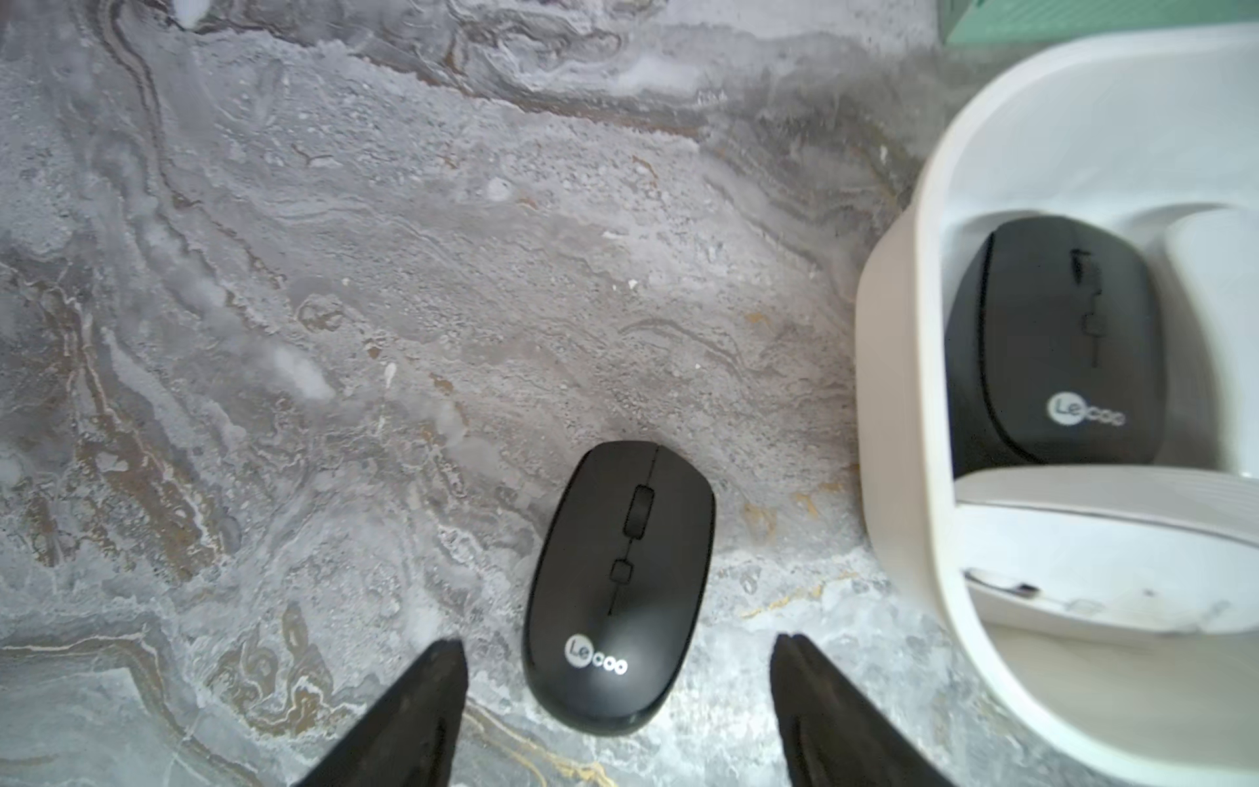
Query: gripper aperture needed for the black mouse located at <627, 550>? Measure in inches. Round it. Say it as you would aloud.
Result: Two inches.
